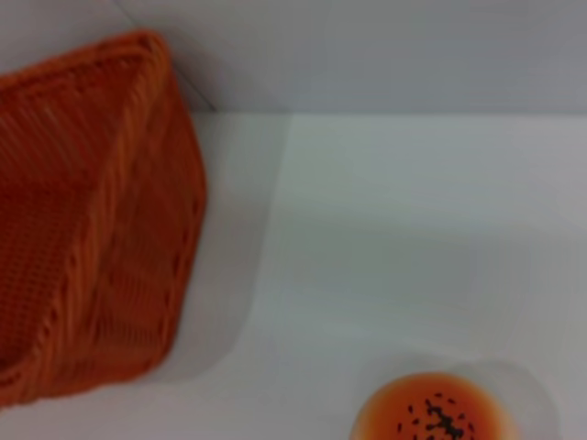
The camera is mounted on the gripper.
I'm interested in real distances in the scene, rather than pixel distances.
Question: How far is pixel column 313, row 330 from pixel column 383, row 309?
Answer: 0.046 meters.

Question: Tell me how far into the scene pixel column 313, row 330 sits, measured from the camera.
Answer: 0.345 meters.

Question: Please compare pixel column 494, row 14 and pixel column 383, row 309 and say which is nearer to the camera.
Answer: Pixel column 494, row 14.

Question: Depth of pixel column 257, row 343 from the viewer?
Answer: 0.357 meters.

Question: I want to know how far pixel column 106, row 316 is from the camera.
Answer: 0.296 meters.

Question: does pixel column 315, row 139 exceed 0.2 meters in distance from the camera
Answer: Yep.

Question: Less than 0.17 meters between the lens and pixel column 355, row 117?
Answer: Nope.

